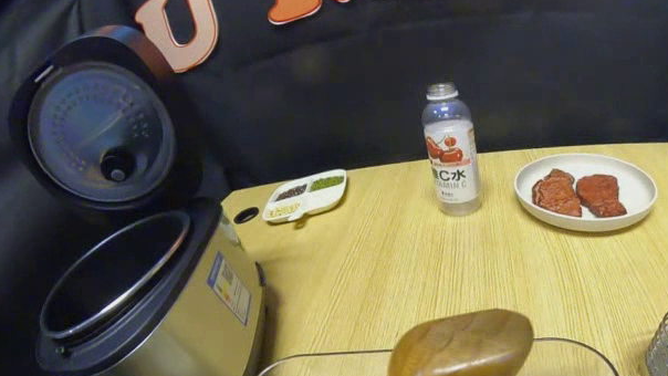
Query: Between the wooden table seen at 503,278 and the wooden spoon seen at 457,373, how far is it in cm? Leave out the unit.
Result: 30.4
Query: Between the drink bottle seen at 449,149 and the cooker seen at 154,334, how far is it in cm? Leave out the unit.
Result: 38.9
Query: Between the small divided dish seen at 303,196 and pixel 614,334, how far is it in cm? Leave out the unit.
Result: 57.4
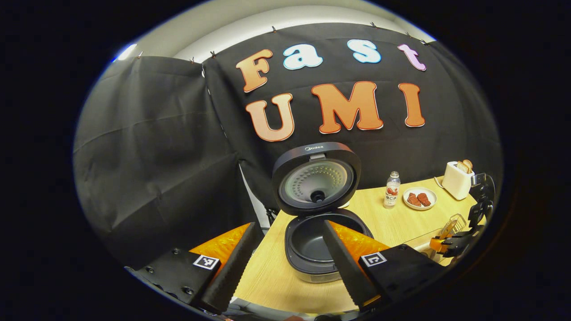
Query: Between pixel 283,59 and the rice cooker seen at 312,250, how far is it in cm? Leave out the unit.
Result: 113.0
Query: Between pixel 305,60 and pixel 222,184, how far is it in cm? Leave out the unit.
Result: 105.5
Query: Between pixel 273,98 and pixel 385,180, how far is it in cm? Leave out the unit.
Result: 91.0
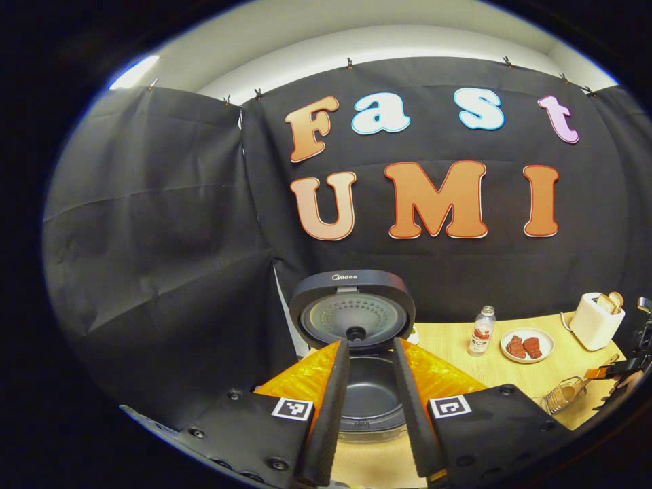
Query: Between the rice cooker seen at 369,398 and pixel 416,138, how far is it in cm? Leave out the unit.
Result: 96.3
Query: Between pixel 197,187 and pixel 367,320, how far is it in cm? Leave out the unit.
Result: 87.9
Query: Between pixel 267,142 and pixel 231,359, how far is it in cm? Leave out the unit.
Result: 124.6
